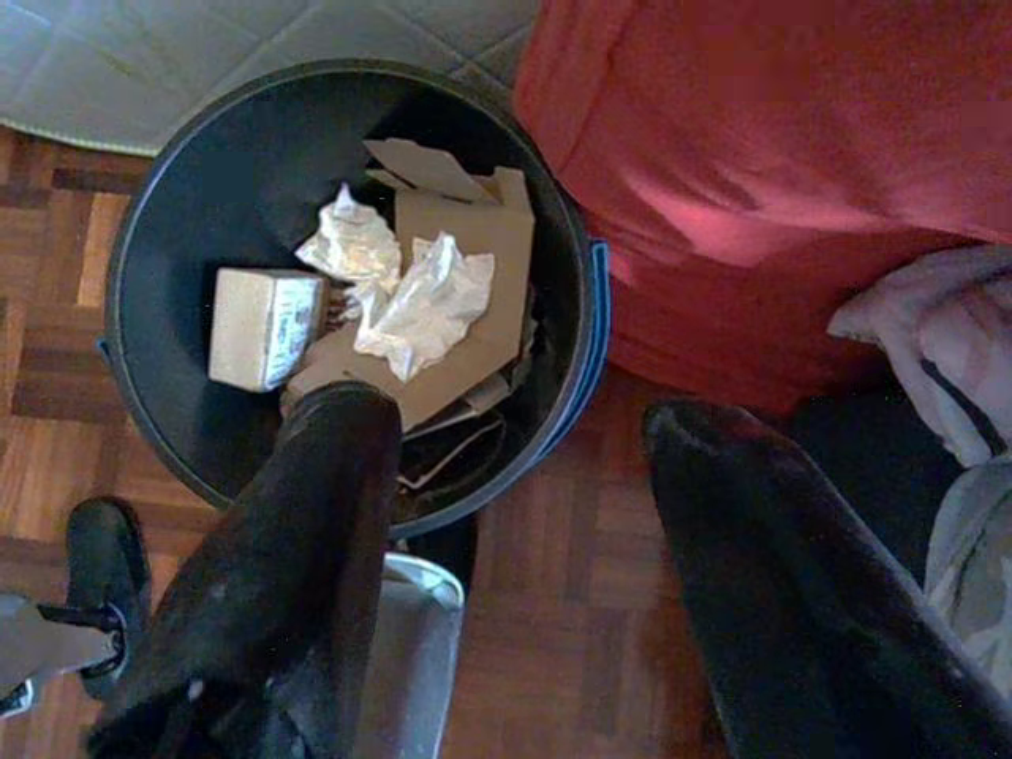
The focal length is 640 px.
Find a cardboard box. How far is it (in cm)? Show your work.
Pixel: (269, 309)
Endpoints: (262, 390), (273, 271)
Apparent size = √((273 - 262)² + (390 - 271)²) = 120 px
Actual size ≈ 8.0 cm
Distance = focal length · actual size / apparent size = 640 · 8.0 / 120 = 42.7 cm
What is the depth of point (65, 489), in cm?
62.3
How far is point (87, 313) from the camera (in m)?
0.637
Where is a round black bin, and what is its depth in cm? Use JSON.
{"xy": [233, 193], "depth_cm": 41.1}
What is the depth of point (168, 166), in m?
0.354
